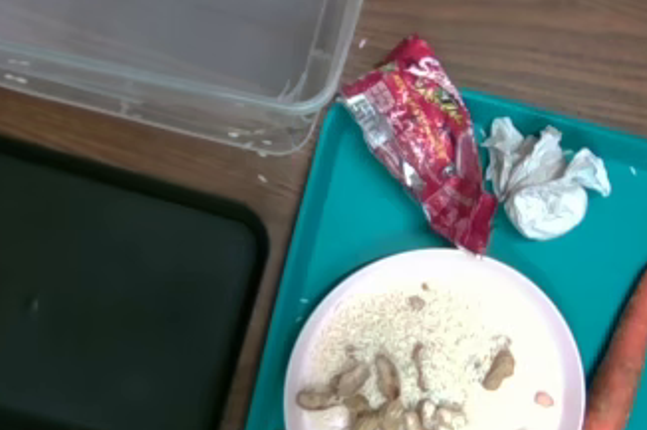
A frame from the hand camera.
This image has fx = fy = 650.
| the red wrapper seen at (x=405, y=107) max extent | 120 mm |
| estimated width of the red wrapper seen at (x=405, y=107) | 55 mm |
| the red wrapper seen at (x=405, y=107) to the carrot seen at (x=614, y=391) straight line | 216 mm |
